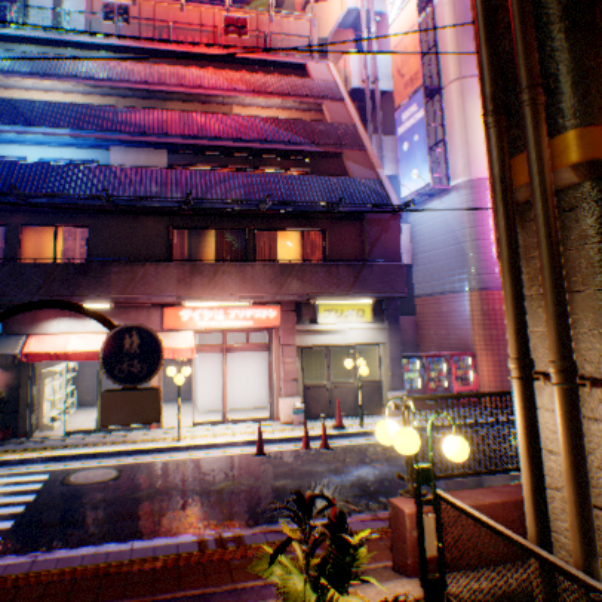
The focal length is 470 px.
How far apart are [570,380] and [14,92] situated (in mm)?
22438

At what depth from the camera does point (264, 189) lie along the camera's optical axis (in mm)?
16572

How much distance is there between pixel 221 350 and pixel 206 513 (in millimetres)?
7827

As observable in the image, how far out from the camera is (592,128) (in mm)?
4448

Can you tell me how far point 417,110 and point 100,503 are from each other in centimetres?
1927

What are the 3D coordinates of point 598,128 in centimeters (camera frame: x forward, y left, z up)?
(444, -275, 163)

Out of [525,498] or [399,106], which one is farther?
[399,106]

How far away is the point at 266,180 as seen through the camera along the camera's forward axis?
1690 centimetres

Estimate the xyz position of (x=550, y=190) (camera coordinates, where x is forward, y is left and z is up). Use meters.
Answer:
(4.63, -2.38, 1.09)

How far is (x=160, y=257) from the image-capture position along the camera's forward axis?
16192mm

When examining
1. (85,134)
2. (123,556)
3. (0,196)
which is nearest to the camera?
(123,556)

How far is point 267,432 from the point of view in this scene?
15466 mm

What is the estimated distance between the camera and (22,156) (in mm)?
16679

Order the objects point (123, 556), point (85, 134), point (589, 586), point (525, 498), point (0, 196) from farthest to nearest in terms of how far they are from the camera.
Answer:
point (85, 134)
point (0, 196)
point (123, 556)
point (525, 498)
point (589, 586)

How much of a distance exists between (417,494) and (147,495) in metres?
6.96

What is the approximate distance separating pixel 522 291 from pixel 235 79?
19.4 metres

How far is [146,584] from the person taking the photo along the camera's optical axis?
661 centimetres

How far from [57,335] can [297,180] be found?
978 cm

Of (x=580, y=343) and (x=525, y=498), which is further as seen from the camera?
(x=525, y=498)

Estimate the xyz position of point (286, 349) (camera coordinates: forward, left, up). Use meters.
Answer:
(16.90, 0.55, -1.59)

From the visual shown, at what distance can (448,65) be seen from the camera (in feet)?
66.2

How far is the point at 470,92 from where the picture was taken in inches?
775

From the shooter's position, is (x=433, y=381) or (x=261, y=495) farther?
(x=433, y=381)
